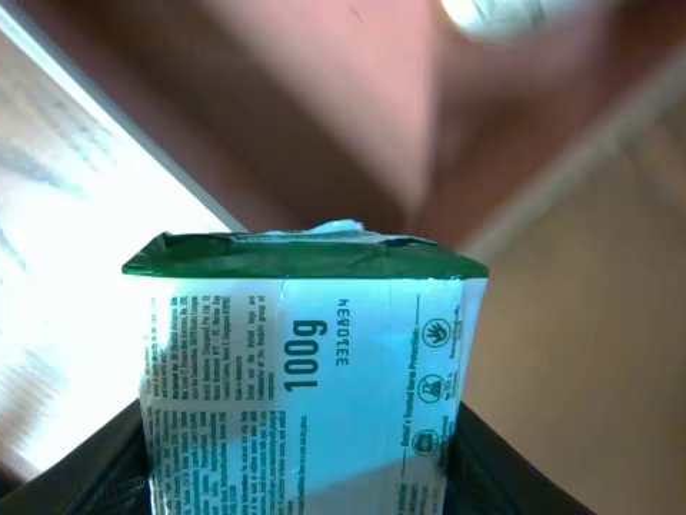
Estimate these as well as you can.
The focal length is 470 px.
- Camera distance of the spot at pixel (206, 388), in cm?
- 6.7 cm
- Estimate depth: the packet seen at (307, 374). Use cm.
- 6.8 cm
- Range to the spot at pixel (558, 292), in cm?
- 26.1 cm
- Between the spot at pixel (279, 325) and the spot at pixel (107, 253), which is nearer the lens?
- the spot at pixel (279, 325)
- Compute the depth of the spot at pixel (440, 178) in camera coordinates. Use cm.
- 23.9 cm
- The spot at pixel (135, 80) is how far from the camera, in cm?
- 21.6 cm
